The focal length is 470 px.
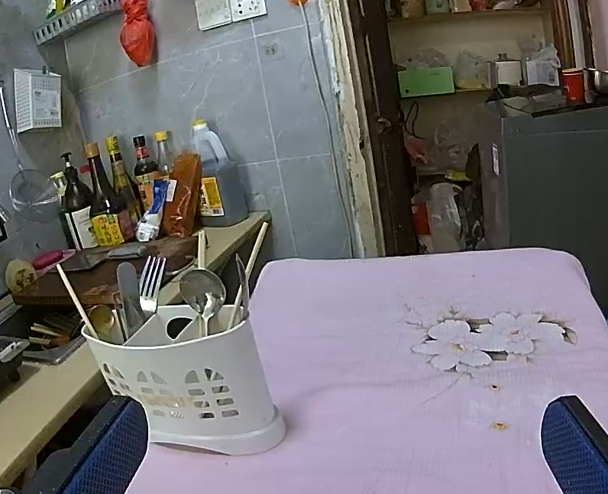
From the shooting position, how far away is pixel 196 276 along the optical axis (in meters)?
0.41

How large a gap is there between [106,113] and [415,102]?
1468mm

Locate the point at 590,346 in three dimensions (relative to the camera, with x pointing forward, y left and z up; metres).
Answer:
(0.434, -0.311, -0.107)

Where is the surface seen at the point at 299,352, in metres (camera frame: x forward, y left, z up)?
(0.553, 0.007, -0.126)

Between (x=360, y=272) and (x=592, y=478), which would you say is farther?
(x=360, y=272)

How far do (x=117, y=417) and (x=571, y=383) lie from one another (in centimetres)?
43.2

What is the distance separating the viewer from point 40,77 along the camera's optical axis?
1.00 m

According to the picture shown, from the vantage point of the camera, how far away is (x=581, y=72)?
47.82 inches

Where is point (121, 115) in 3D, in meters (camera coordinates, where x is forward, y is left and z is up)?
(1.170, 0.498, 0.356)

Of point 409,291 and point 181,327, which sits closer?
point 181,327

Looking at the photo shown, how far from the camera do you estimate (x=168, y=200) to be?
3.488 feet

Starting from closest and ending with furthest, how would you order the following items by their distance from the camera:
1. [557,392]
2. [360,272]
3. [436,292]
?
1. [557,392]
2. [436,292]
3. [360,272]

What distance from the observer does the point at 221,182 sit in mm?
1059

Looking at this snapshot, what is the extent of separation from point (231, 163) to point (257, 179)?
86 millimetres

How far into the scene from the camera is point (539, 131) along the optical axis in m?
1.21

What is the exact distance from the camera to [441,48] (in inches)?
82.25

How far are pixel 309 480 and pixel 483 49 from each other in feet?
7.26

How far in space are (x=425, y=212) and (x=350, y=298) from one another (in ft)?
4.40

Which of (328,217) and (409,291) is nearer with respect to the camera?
(409,291)

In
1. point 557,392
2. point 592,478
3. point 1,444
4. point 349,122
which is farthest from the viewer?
point 349,122

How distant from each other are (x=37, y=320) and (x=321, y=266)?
0.64 m

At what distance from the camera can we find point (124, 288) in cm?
44.9

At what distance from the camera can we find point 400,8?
78.35 inches
